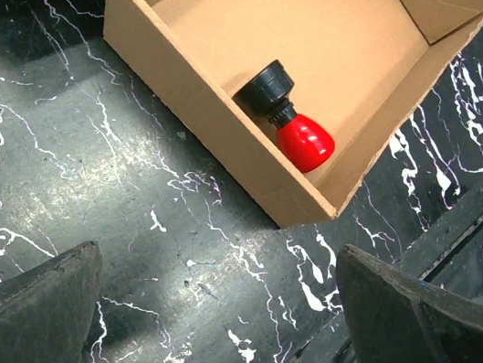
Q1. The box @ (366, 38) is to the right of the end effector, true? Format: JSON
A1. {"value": true}

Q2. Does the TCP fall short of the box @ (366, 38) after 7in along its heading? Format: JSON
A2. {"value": true}

